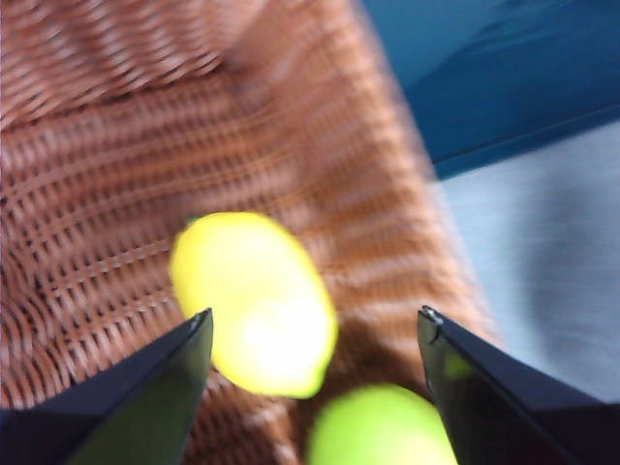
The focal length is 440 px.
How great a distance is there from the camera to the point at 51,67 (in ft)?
0.612

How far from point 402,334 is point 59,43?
0.194 metres

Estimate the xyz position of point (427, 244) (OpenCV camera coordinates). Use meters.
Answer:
(0.046, 0.005, 0.182)

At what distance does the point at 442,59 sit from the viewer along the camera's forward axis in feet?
0.845

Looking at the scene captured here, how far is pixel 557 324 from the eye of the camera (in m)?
0.263

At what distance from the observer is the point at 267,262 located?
0.542 ft

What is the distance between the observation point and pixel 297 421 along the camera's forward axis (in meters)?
0.212

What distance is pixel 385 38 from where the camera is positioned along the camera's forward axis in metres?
0.250

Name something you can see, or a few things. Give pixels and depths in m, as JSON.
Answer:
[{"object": "yellow lemon", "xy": [256, 304], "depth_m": 0.160}, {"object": "green apple", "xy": [383, 427], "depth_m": 0.163}]

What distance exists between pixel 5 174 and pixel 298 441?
0.179m

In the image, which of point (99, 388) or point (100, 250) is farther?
point (100, 250)

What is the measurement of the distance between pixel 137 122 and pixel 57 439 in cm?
17.5

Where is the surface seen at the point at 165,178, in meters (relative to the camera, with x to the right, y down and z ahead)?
(-0.073, -0.026, 0.210)

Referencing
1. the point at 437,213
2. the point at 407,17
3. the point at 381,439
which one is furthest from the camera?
the point at 407,17

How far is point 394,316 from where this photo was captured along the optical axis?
20.7 centimetres

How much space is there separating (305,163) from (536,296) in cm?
15.9

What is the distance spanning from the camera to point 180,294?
16.8cm

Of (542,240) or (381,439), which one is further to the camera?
(542,240)
